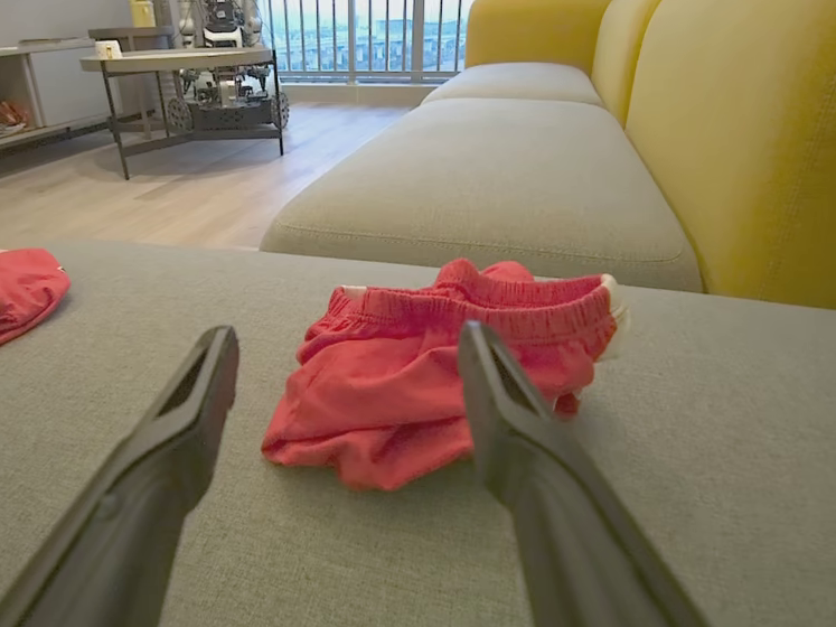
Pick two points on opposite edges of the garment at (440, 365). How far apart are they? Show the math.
Real span ≈ 8.1 cm
Edges: (422, 288), (462, 457)
Span in the image = sqrt((462 - 422)^2 + (457 - 288)^2) = 174 px
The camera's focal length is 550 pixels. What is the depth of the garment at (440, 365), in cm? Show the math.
Depth = focal length * real span / span in the image = 550 * 8.1 / 174 = 25.6 cm
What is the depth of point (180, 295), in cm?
46.4
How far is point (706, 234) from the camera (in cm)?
67.3
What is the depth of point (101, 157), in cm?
267.5
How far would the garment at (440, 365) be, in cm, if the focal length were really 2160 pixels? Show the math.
Depth = focal length * real span / span in the image = 2160 * 8.1 / 174 = 100.6 cm
